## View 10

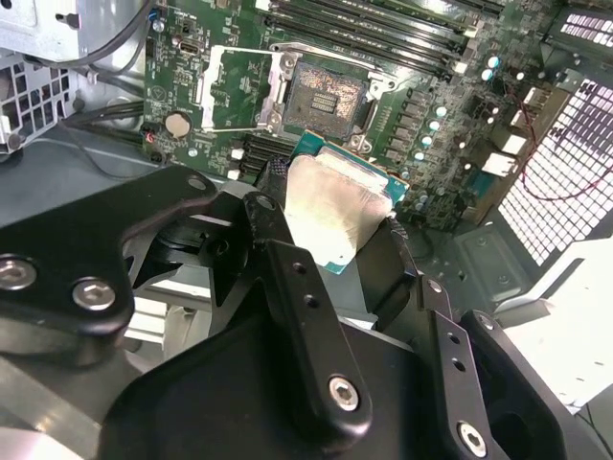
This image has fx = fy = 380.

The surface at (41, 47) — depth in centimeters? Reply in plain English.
In camera coordinates, the surface at (41, 47) has a depth of 21.3 cm.
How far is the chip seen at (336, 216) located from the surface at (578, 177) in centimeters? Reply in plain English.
Measured in 3D, the distance from the chip seen at (336, 216) to the surface at (578, 177) is 19.6 cm.
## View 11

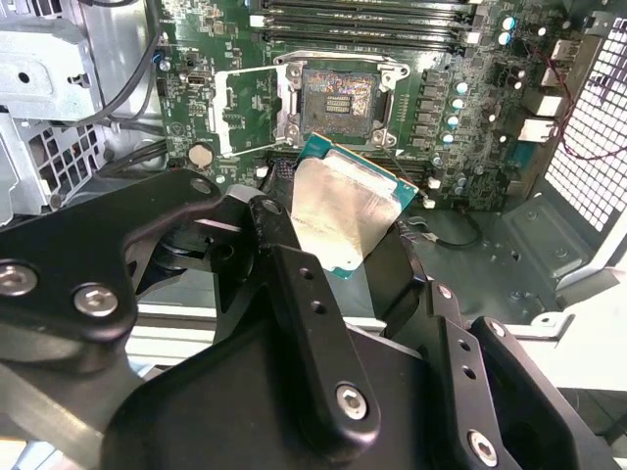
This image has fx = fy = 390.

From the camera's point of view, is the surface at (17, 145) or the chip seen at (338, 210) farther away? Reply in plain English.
In terms of distance to the camera, between the chip seen at (338, 210) and the surface at (17, 145) the larger belongs to the surface at (17, 145).
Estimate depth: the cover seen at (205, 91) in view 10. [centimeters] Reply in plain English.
The cover seen at (205, 91) in view 10 has a depth from the camera of 25.9 cm.
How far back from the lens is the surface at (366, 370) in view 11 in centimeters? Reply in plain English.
Measured from the camera, the surface at (366, 370) in view 11 is 7.7 cm away.
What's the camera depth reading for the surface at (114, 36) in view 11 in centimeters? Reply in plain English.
The surface at (114, 36) in view 11 sits 29.6 cm from the camera.
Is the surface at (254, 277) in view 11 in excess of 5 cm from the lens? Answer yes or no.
yes
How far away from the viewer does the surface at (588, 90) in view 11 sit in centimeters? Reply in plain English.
The camera is separated from the surface at (588, 90) in view 11 by 25.6 cm.
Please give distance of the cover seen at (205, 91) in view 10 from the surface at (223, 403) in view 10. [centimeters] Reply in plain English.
Between the cover seen at (205, 91) in view 10 and the surface at (223, 403) in view 10, the distance is 23.9 cm.
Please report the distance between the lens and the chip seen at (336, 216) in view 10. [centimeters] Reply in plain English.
The distance from the camera to the chip seen at (336, 216) in view 10 is 14.4 cm.
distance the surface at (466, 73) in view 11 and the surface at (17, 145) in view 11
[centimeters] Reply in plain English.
The surface at (466, 73) in view 11 and the surface at (17, 145) in view 11 sit about 31.7 cm from each other.
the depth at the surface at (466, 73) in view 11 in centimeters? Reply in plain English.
The camera is separated from the surface at (466, 73) in view 11 by 29.2 cm.
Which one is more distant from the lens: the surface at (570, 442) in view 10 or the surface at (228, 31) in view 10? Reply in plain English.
Measured from the camera, the farther of the surface at (570, 442) in view 10 and the surface at (228, 31) in view 10 is the surface at (228, 31) in view 10.
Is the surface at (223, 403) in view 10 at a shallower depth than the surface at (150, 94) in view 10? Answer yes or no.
yes
